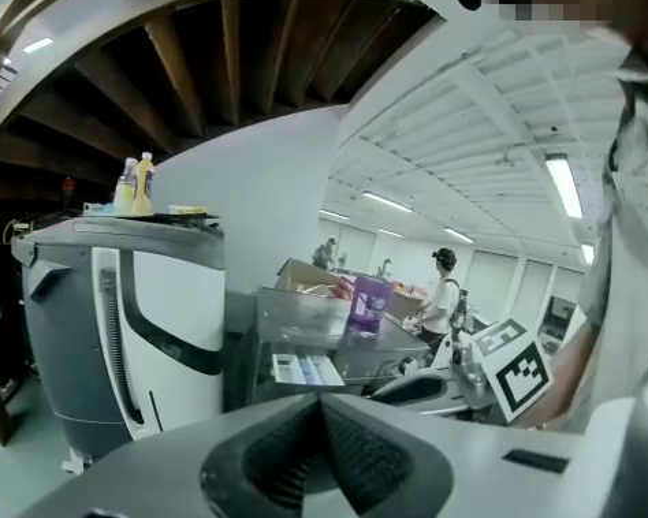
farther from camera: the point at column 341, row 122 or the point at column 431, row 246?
point at column 431, row 246
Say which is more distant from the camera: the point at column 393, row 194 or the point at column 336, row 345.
point at column 393, row 194
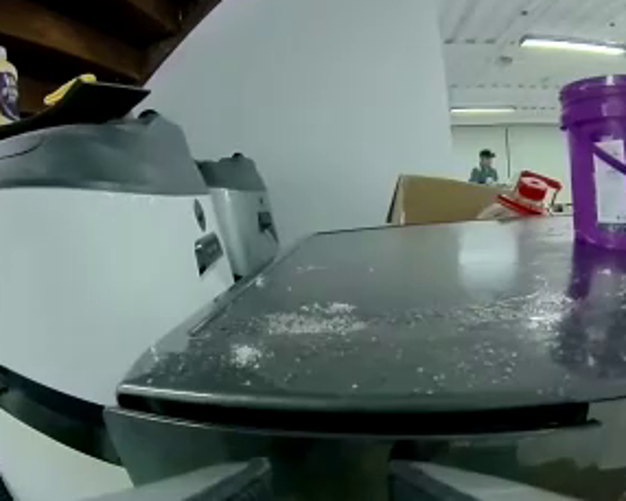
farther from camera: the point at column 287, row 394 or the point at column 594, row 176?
point at column 594, row 176
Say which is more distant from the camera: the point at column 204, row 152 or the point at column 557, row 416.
point at column 204, row 152
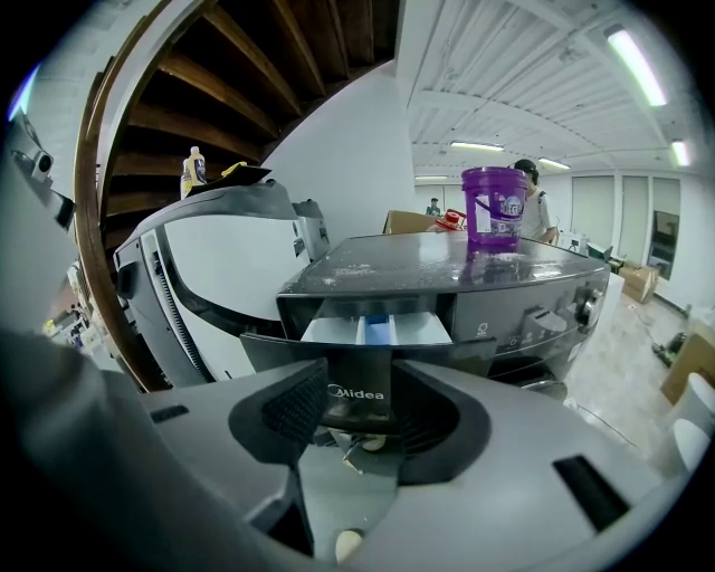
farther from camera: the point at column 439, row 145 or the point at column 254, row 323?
point at column 439, row 145
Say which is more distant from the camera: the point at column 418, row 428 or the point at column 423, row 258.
point at column 423, row 258
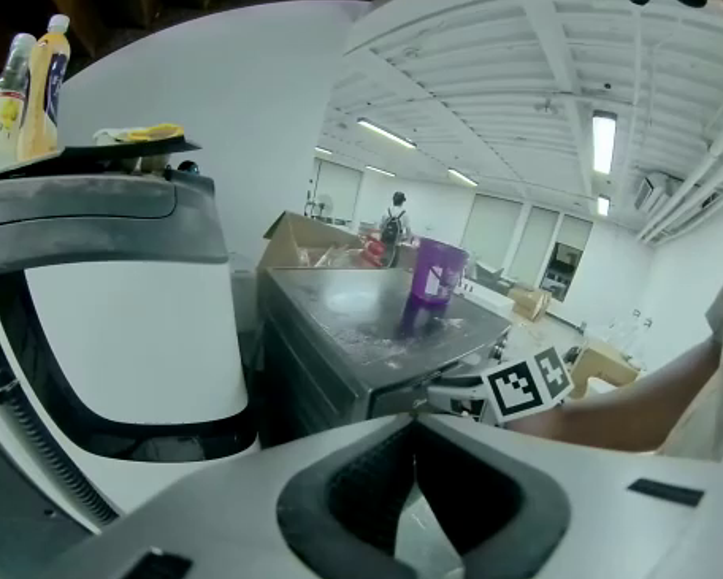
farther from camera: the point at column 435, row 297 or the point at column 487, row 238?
point at column 487, row 238
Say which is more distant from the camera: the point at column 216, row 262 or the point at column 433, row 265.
point at column 433, row 265
